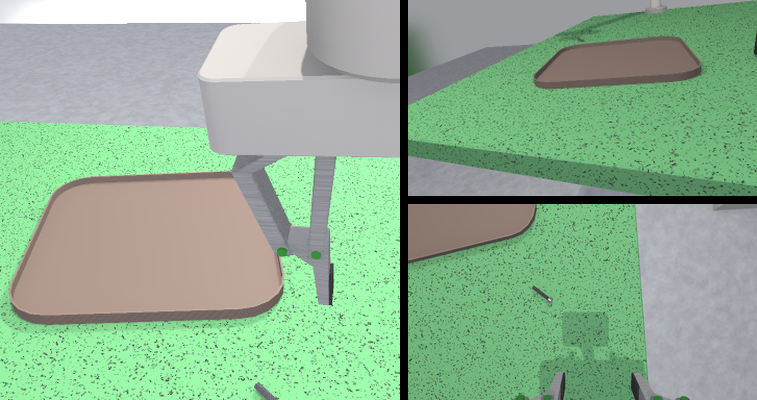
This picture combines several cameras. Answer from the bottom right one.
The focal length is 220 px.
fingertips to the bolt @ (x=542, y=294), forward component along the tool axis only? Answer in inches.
About 6.8 in.
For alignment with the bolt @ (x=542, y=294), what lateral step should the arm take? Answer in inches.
Left: 2.8 in.
